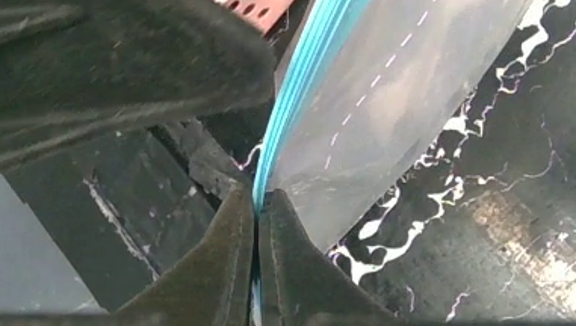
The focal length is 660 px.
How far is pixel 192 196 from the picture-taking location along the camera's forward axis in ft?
1.38

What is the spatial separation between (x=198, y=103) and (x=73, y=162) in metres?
0.38

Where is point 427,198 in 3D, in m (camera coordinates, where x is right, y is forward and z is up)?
(0.071, 0.343, -0.018)

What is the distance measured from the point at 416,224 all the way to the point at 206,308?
0.27 m

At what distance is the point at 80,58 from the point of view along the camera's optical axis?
0.10 meters

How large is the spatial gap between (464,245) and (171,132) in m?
0.20

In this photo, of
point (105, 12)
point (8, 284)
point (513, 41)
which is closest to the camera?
point (105, 12)

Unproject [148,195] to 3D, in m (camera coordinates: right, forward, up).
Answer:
(-0.093, 0.437, -0.021)

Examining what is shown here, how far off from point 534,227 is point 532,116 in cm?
5.3

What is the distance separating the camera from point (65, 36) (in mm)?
97

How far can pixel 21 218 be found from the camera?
19.50 inches

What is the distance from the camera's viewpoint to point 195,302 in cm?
8.5

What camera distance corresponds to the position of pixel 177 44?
0.332 feet

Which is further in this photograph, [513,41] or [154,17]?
[513,41]

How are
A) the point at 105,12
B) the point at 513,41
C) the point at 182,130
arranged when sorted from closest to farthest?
1. the point at 105,12
2. the point at 513,41
3. the point at 182,130

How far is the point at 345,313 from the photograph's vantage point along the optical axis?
0.275 ft

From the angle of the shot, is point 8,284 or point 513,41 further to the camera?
point 8,284

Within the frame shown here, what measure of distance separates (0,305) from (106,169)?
0.513 ft

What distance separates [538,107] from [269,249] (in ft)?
0.80

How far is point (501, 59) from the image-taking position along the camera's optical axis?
1.055ft

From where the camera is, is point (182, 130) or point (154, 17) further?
point (182, 130)

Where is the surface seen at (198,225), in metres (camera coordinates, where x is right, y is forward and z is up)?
(-0.057, 0.418, -0.039)

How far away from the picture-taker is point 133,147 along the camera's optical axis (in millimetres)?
442
